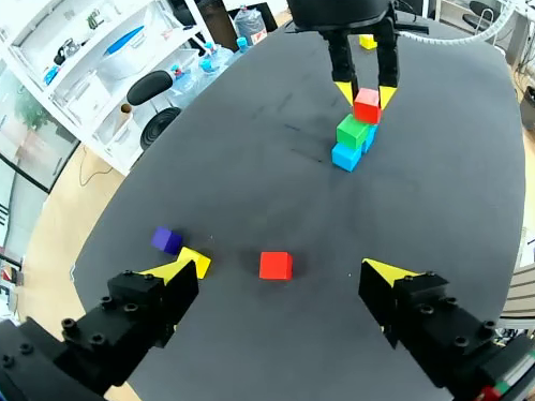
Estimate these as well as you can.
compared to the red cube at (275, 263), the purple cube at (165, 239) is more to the left in this shot.
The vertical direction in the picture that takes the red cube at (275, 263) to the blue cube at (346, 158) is up.
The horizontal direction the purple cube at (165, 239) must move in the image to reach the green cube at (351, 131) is right.
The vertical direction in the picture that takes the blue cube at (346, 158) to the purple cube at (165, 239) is down.
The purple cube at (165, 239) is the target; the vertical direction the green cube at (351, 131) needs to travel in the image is down.
